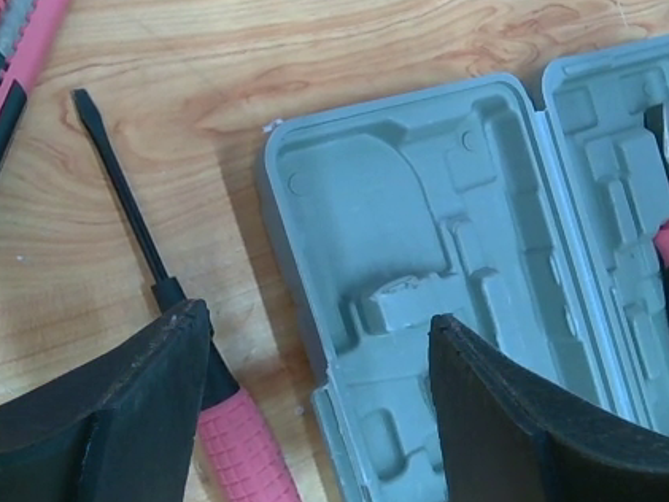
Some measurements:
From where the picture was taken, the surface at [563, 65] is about 265 mm away.
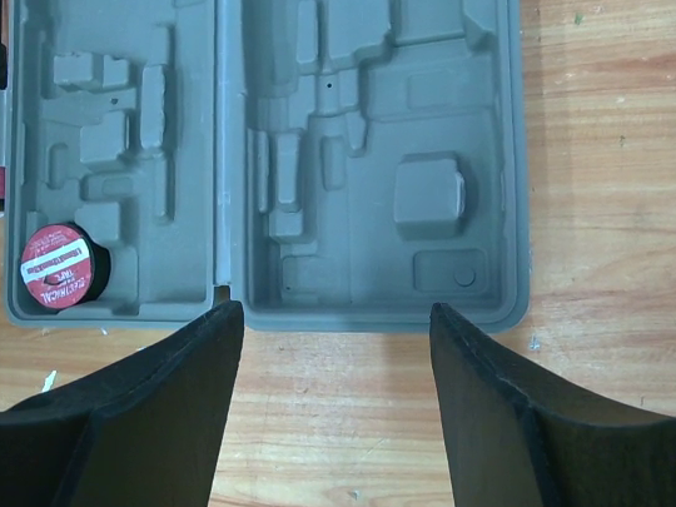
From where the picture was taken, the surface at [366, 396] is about 215 mm away.
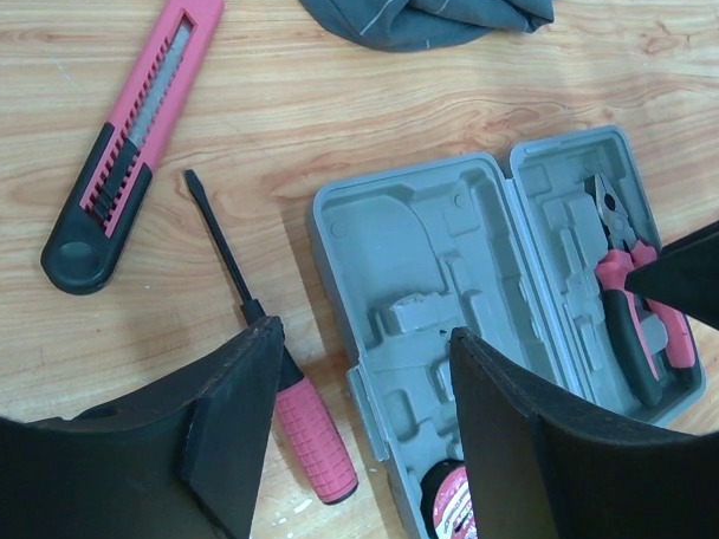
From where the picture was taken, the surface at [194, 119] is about 218 mm away.
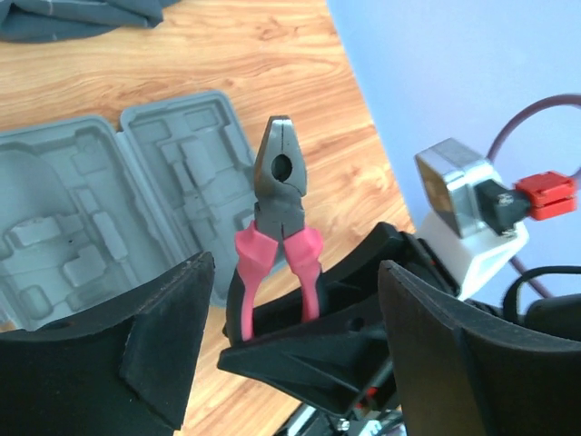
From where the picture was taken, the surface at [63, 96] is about 297 mm away.
